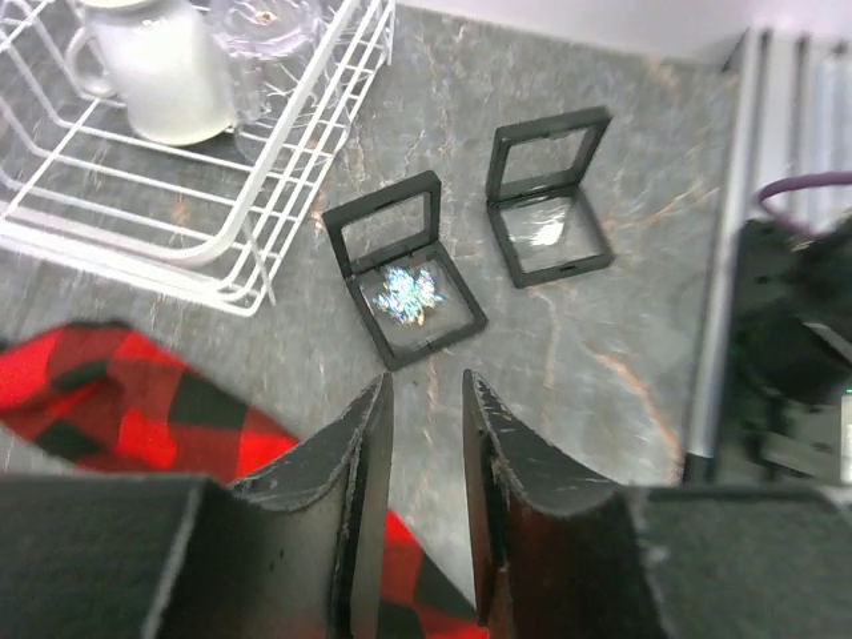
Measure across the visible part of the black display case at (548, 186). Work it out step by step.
Physical size ≈ 10.0 cm
Endpoints: (547, 117), (551, 280)
Apparent size = √((551 − 547)² + (280 − 117)²) = 163 px
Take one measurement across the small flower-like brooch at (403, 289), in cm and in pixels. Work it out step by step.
Physical size ≈ 3.4 cm
Endpoints: (385, 277), (429, 308)
Apparent size = √((429 − 385)² + (308 − 277)²) = 54 px
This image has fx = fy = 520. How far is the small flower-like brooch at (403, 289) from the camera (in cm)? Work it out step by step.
Depth = focal length × physical size ÷ apparent size = 520 × 3.4 ÷ 54 = 32.7 cm
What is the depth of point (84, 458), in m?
0.290
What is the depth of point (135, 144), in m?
0.386
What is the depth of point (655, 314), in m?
0.337
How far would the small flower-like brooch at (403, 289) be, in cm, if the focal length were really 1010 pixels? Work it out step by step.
Depth = focal length × physical size ÷ apparent size = 1010 × 3.4 ÷ 54 = 63.6 cm
